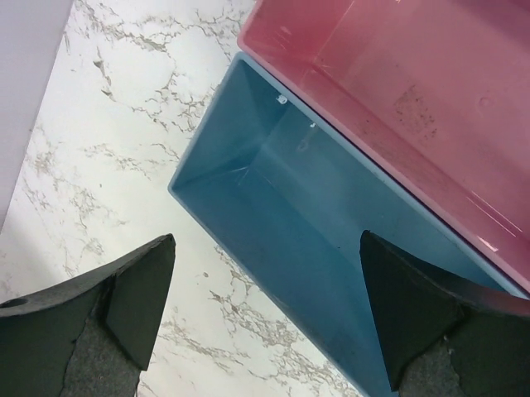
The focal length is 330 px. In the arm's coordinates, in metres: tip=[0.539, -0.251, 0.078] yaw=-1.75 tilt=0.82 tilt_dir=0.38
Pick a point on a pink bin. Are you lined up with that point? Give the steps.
Pink bin: pixel (422, 80)
Going straight down, the gripper lands at: (311, 214)
Offset right in the image ≈ 0.055 m
Offset up in the image ≈ 0.073 m
Image right, in the arm's axes = (cos(yaw), sin(yaw)) = (cos(-1.75), sin(-1.75)) = (-0.178, -0.984)
Image up, in the arm's axes = (-sin(yaw), cos(yaw)) = (0.984, -0.178)
Move = offset right × image right + offset up × image up = 0.055 × (-0.178, -0.984) + 0.073 × (0.984, -0.178) = (0.062, -0.067) m
Target = tip + move = (0.539, -0.251) + (0.062, -0.067) = (0.601, -0.318) m
Length of the move = √(0.062² + (-0.067)²) = 0.091 m
Lined up (within 0.02 m)? 0.091 ≥ 0.02, so no
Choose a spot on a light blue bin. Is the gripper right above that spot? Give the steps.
Light blue bin: pixel (275, 184)
Going straight down, the gripper lands at: (311, 214)
Offset right in the image ≈ -0.023 m
Offset up in the image ≈ 0.016 m
Image right, in the arm's axes = (cos(yaw), sin(yaw)) = (cos(-1.75), sin(-1.75)) = (-0.178, -0.984)
Image up, in the arm's axes = (-sin(yaw), cos(yaw)) = (0.984, -0.178)
Move = offset right × image right + offset up × image up = -0.023 × (-0.178, -0.984) + 0.016 × (0.984, -0.178) = (0.020, 0.020) m
Target = tip + move = (0.539, -0.251) + (0.020, 0.020) = (0.559, -0.231) m
Length of the move = √(0.020² + 0.020²) = 0.028 m
Lined up (within 0.02 m)? 0.028 ≥ 0.02, so no
